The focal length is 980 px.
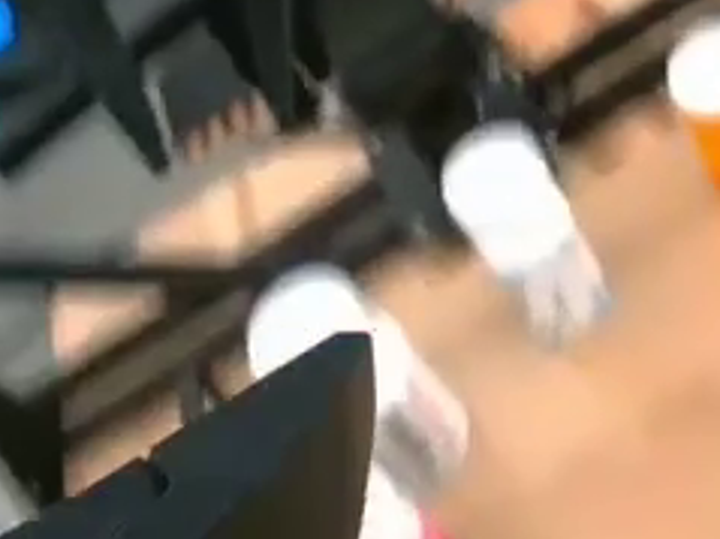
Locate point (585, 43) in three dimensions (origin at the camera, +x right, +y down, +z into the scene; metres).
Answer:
(0.167, -0.166, 0.695)

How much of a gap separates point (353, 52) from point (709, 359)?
313 millimetres

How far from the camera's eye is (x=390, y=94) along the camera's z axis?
61.1 cm

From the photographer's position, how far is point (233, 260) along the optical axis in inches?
26.51

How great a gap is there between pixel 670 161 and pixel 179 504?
0.40 meters

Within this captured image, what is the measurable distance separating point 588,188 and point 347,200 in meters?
0.30

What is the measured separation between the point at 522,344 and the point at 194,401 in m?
0.15

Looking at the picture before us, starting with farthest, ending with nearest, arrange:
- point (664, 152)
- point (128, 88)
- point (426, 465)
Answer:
point (664, 152) → point (426, 465) → point (128, 88)

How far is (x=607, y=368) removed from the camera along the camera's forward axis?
1.274 ft

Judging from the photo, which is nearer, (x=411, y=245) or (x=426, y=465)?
(x=426, y=465)

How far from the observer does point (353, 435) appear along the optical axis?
3.81 inches

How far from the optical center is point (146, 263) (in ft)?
2.13

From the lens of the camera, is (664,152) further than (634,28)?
No

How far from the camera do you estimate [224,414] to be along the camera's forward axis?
0.283 ft

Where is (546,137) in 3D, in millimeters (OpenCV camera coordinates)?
(128, -91, 653)

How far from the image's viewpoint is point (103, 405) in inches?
28.92

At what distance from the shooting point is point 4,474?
26.88 inches

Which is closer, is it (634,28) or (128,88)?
(128,88)

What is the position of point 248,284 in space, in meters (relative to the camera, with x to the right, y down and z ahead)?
(-0.071, 0.009, 0.677)

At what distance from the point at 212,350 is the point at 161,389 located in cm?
4.6

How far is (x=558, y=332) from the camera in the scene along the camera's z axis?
0.40 metres

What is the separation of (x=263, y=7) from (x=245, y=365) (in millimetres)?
444

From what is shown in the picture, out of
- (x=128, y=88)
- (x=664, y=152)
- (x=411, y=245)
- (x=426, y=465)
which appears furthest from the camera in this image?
(x=411, y=245)
